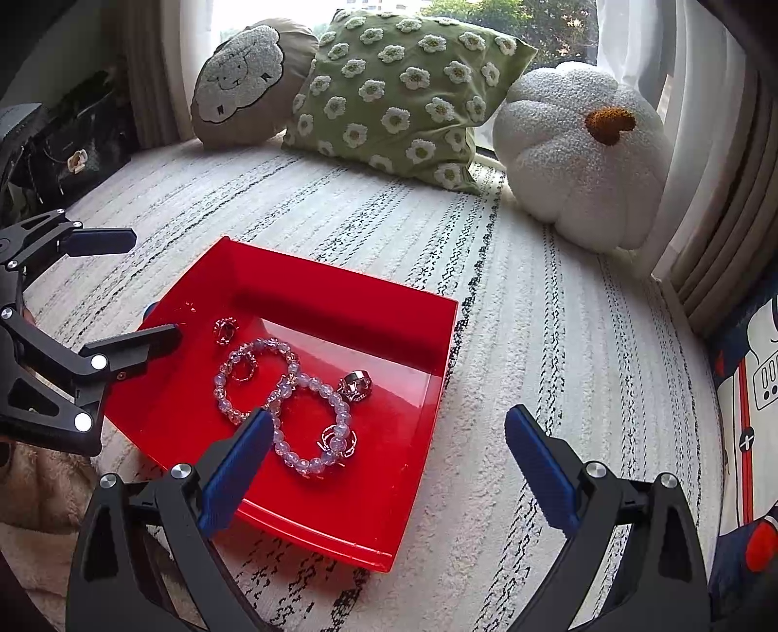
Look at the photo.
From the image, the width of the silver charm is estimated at 0.025 metres.
